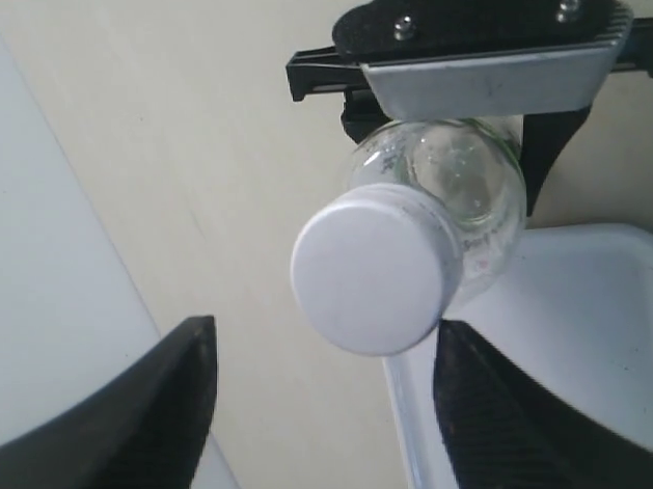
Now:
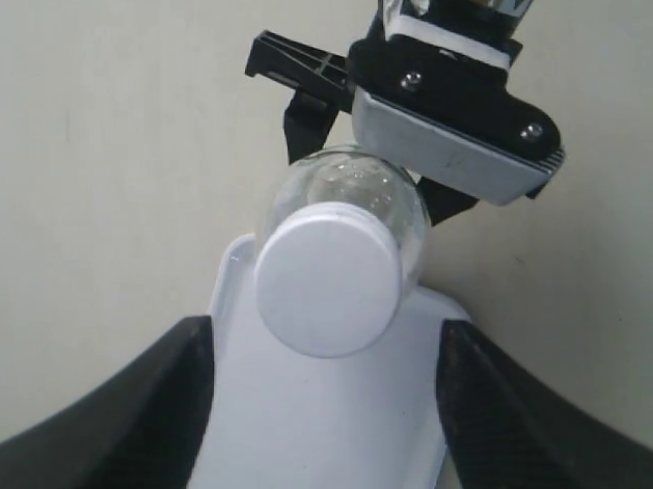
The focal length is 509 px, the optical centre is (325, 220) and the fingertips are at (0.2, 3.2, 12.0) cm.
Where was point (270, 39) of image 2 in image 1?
[300, 59]
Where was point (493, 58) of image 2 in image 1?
out of view
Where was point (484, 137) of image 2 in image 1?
[511, 45]
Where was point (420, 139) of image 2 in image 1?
[442, 82]
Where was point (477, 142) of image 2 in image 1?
[504, 54]
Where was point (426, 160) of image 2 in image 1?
[464, 100]
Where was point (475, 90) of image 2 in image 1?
out of view
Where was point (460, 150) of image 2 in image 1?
[490, 71]
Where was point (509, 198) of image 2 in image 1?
[588, 95]
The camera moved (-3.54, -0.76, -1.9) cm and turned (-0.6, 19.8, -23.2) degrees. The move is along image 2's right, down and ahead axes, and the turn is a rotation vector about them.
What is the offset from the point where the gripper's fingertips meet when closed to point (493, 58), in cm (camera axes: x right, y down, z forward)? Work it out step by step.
Same point in image 1: out of view, so can't triangulate
Depth by eye ~ 18.2 cm
Right of the camera = (x - centre x) * depth / focal length = (493 - 325) * 18.2 / 509 = 6.0 cm
Down from the camera = (y - centre y) * depth / focal length = (58 - 220) * 18.2 / 509 = -5.8 cm
Offset = (right, down, depth) - fingertips = (6.0, -5.8, 18.2) - (0.2, 3.2, 12.0) = (5.8, -9.0, 6.2) cm
Between the fingers? no
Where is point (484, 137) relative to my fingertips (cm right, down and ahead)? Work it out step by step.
Same point in image 1: (511, 45)
Lens distortion: small
Corrected for the turn = (511, 45) rotated by (0.6, -19.8, 23.2) degrees = (382, 101)
Disparity in x = 382 - 484 = -102 px
Pixels from centre = 382 - 325 = 57 px
Depth = (focal length * move right - pixels from centre * move ahead) / disparity = (509 * (-3.54) - 57 * (-1.9)) / (-102) = (-1801.86 - (-108.3)) / (-102) = -1693.56 / (-102) = 16.6 cm
Right of the camera = (x - centre x) * depth / focal length = (484 - 325) * 16.6 / 509 = 5.2 cm
Down from the camera = (y - centre y) * depth / focal length = (137 - 220) * 16.6 / 509 = -2.7 cm
Offset = (right, down, depth) - fingertips = (5.2, -2.7, 16.6) - (0.2, 3.2, 12.0) = (5.0, -5.9, 4.6) cm
Between the fingers? no
